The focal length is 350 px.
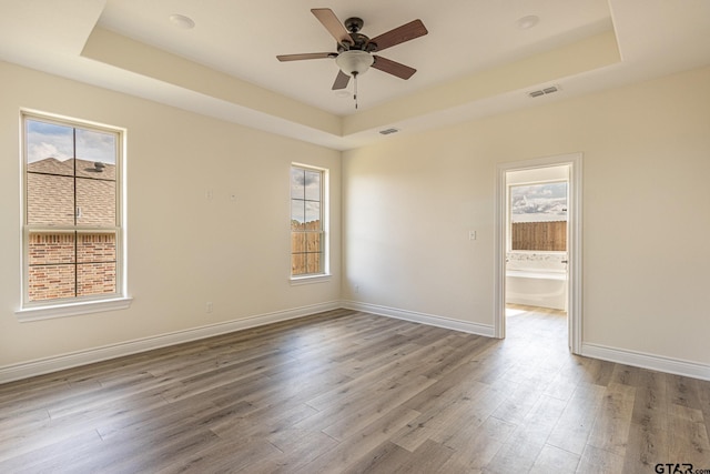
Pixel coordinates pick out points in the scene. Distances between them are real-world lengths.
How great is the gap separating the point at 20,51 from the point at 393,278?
4.82 meters

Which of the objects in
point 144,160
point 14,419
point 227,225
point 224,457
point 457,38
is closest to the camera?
point 224,457

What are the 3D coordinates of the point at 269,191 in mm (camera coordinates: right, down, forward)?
(-1269, -672, 5141)

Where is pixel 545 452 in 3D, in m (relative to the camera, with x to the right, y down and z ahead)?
(1.14, 1.29, 2.09)

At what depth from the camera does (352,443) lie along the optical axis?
218cm

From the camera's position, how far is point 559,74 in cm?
335

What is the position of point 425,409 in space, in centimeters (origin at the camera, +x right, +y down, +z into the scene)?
(53, 129, 262)

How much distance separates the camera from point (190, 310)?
430 cm

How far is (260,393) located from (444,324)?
290 centimetres

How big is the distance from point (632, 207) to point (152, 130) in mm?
5189

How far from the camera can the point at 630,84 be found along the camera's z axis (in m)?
3.50

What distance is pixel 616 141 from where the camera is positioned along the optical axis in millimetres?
3602

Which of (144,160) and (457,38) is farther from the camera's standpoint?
(144,160)

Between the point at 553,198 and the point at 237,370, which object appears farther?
the point at 553,198

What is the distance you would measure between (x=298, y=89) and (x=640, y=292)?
4.38 meters

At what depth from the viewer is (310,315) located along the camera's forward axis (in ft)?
18.4

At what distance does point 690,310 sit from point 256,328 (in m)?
4.82

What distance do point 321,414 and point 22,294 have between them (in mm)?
2994

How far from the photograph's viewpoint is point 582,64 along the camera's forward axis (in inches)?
127

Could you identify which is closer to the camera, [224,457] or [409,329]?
[224,457]

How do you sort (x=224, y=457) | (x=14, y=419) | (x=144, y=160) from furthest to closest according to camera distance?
(x=144, y=160)
(x=14, y=419)
(x=224, y=457)

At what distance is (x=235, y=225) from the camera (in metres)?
4.74

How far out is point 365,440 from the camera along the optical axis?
222 centimetres
